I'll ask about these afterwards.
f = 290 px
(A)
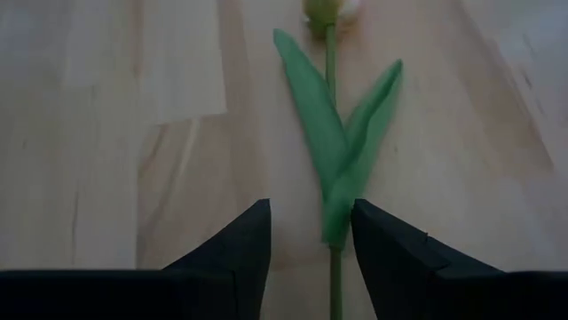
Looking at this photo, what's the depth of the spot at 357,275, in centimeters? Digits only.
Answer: 11.2
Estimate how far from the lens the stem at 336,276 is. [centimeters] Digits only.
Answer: 11.2
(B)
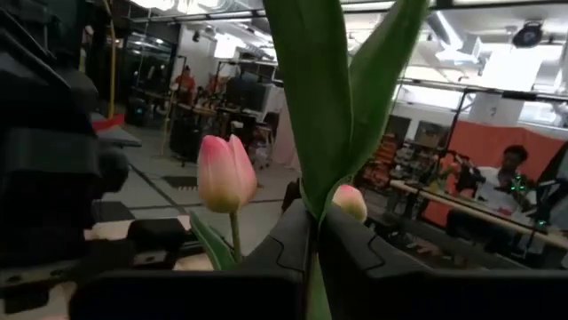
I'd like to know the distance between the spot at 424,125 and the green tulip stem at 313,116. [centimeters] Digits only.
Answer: 545.1
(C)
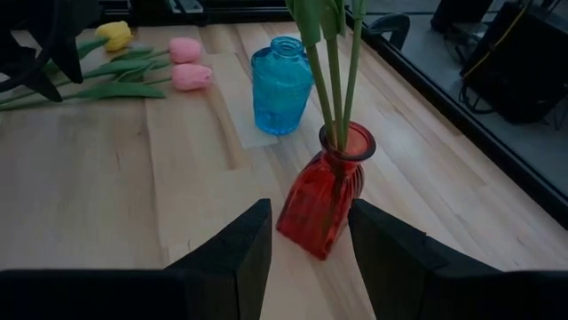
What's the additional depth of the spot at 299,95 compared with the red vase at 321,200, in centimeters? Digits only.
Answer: 9.5
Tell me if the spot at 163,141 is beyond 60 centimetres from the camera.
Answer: No
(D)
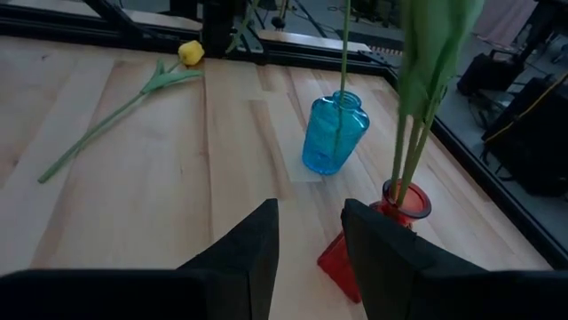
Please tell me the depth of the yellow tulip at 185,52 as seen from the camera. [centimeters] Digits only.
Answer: 46.8
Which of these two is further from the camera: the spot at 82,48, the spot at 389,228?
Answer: spot at 82,48
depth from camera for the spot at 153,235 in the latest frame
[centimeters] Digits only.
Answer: 25.7
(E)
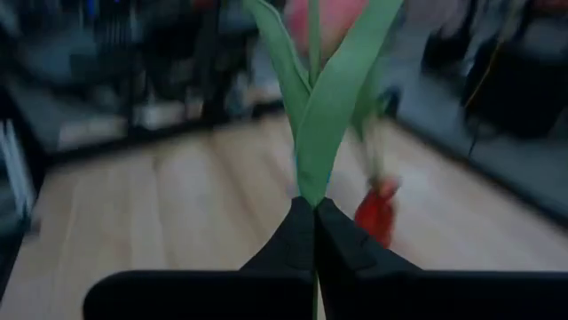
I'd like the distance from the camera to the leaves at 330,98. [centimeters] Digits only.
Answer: 11.1
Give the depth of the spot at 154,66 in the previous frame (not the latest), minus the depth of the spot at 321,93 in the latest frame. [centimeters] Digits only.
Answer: 35.0
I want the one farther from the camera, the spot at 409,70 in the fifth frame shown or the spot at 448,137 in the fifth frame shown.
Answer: spot at 409,70 in the fifth frame shown
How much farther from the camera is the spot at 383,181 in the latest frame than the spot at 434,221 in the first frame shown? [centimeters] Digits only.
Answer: 23.0
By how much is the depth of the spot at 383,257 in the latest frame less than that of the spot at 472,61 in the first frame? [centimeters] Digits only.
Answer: 8.1
